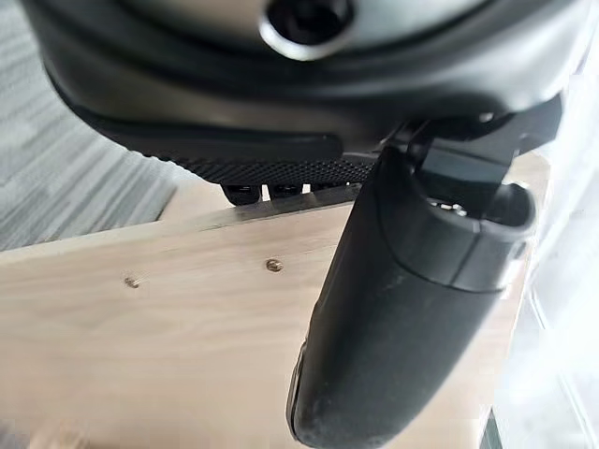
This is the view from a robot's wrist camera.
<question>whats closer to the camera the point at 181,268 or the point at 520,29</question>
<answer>The point at 520,29.</answer>
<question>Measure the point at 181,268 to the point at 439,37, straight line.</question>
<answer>14.6 cm.</answer>
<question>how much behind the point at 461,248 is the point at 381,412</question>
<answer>2.4 cm.</answer>
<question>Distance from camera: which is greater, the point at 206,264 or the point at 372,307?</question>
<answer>The point at 206,264.</answer>
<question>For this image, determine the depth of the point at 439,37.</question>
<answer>4.1 cm.</answer>
